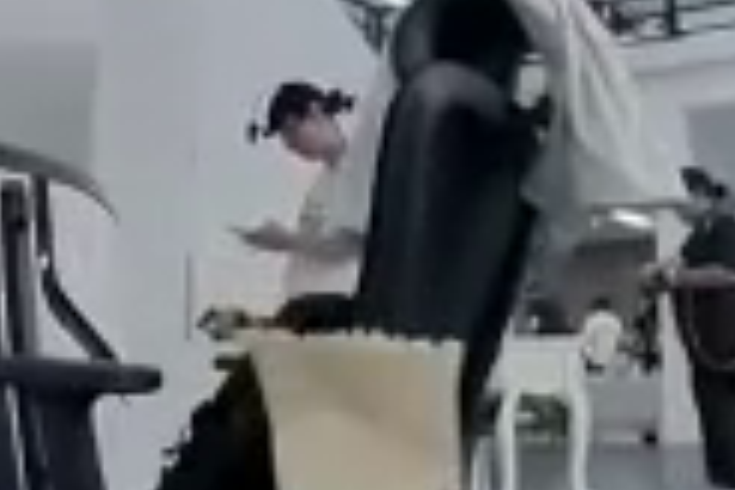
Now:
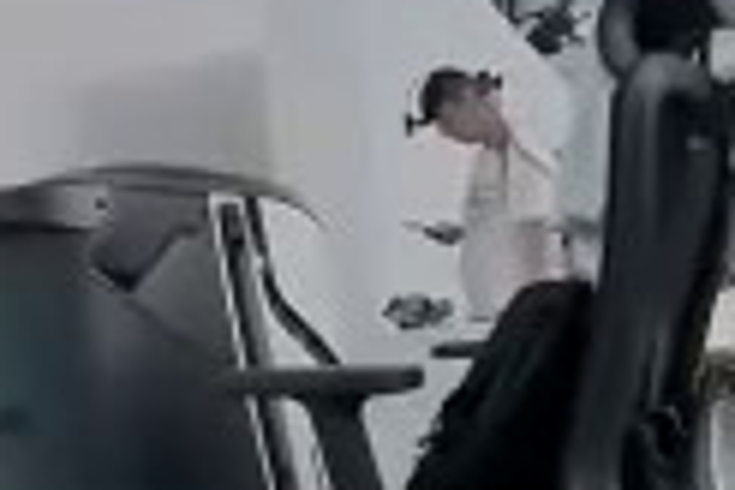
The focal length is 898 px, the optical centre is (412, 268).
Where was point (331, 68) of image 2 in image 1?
[166, 65]
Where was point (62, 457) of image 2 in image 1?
out of view
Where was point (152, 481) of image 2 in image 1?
out of view
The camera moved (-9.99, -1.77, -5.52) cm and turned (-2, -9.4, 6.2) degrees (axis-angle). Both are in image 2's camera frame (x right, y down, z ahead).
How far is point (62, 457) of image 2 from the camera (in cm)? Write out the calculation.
In image 1: out of view, so can't triangulate
Depth by eye ≈ 119.1 cm
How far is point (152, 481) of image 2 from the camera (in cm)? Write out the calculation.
In image 1: out of view, so can't triangulate
Depth by eye ≈ 122.3 cm
